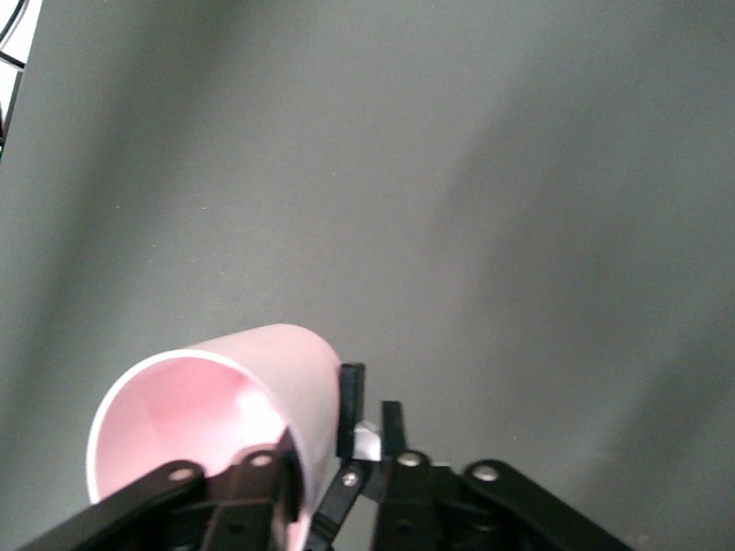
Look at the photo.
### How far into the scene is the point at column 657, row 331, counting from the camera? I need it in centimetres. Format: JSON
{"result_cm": 53.0}

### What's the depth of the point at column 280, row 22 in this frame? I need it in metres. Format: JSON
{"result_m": 0.470}

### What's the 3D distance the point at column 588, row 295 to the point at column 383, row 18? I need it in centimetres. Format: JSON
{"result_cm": 38.8}

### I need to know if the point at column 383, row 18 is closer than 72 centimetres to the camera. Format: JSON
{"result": true}

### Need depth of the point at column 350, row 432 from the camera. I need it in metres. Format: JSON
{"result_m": 0.161}

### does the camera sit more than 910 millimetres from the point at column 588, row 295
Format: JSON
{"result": false}

